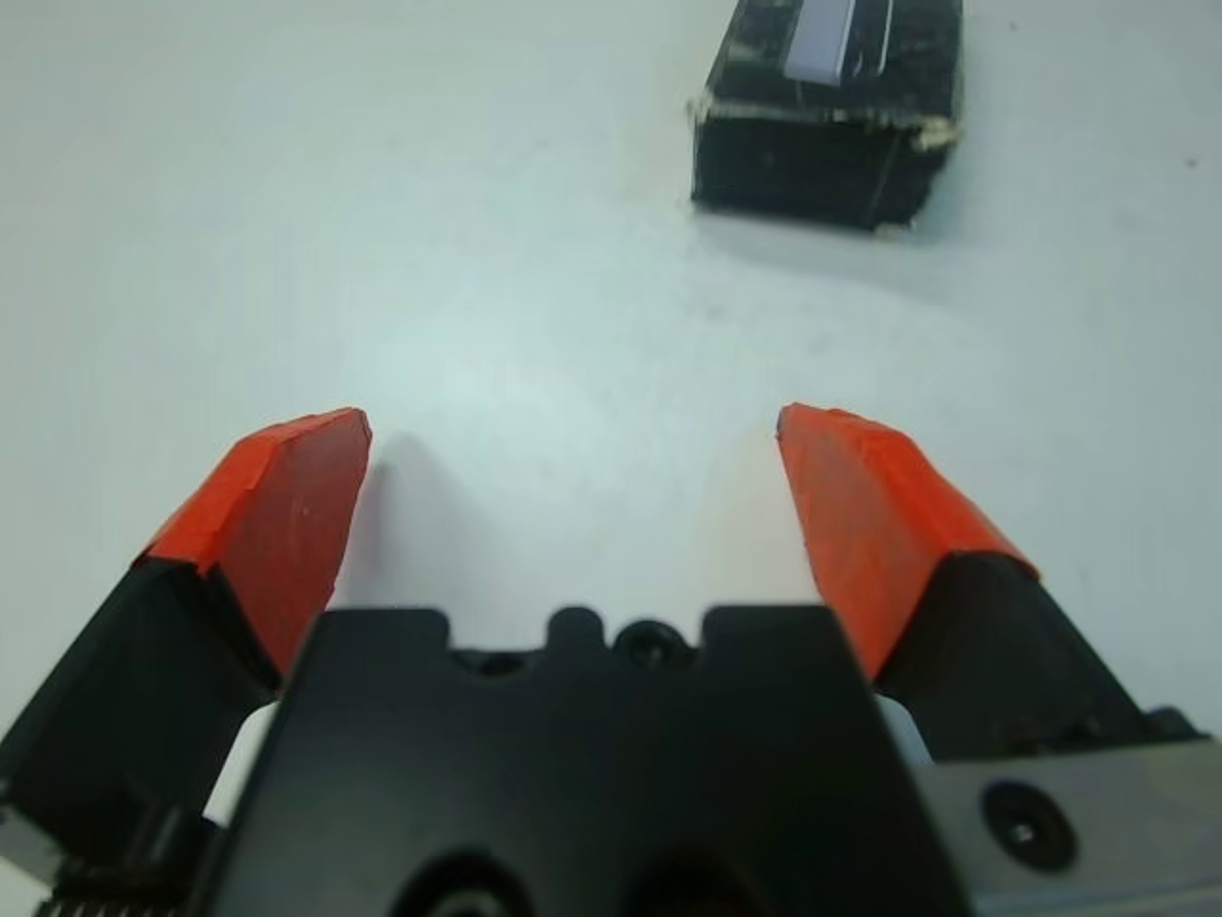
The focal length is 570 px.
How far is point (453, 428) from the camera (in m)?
0.149
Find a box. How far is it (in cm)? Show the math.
Pixel: (829, 106)
Opposite edges: (694, 114), (959, 114)
Span in the image = 959 - 694 = 265 px
Real span ≈ 6.2 cm
Distance = focal length * real span / span in the image = 570 * 6.2 / 265 = 13.3 cm
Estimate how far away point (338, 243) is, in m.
0.179
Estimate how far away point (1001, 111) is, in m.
0.181
